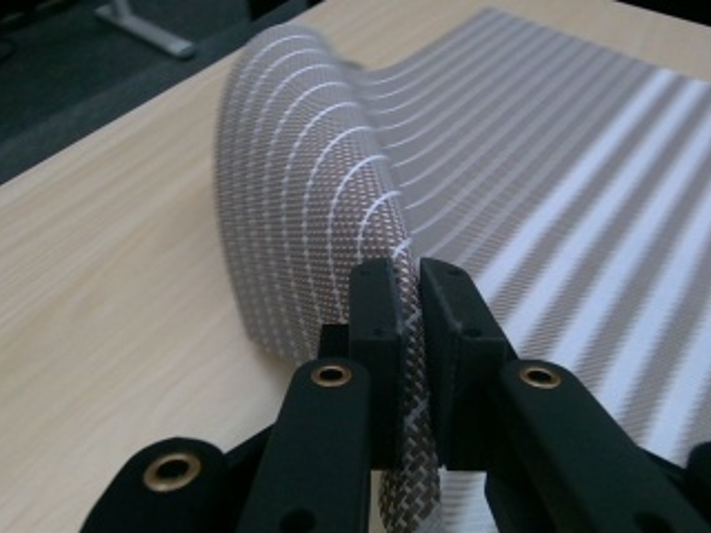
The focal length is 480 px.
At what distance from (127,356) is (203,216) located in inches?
3.41

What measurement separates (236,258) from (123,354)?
74 millimetres

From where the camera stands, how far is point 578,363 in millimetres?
208

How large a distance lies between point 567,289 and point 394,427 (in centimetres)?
18.1

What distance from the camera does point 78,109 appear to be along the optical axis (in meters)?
1.508

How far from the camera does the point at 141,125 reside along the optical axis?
318 mm

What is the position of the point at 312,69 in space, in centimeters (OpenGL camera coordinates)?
(-1.6, 7.1, -17.4)

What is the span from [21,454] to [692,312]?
11.65 inches

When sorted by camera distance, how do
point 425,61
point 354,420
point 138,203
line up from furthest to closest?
point 425,61
point 138,203
point 354,420

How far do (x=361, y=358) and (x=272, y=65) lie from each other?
5.34 inches

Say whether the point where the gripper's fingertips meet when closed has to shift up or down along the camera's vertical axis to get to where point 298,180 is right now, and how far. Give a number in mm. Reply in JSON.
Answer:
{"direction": "up", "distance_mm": 34}

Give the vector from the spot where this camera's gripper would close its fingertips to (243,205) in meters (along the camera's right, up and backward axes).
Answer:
(-0.052, 0.030, -0.063)

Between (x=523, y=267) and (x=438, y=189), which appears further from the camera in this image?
(x=438, y=189)

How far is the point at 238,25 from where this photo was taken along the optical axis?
1829 millimetres

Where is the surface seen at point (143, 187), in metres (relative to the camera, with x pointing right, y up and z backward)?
(-0.123, 0.046, -0.281)

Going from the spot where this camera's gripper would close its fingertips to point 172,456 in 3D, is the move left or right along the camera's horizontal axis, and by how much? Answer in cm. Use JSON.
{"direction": "left", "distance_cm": 3.4}

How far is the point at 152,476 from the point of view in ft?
0.190

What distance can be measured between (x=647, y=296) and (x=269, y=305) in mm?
180

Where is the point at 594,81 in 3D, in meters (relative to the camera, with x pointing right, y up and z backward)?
(0.175, 0.136, -0.348)

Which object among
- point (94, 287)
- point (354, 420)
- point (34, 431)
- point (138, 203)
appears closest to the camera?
point (354, 420)

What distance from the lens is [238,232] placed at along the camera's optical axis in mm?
182

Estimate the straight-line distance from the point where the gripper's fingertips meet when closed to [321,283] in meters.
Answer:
0.041

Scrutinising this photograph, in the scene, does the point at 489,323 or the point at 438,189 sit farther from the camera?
the point at 438,189

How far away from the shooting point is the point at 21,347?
0.216 m

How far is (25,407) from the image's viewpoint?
199 millimetres

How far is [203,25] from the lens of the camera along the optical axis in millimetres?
1832

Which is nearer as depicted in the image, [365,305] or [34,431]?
[365,305]
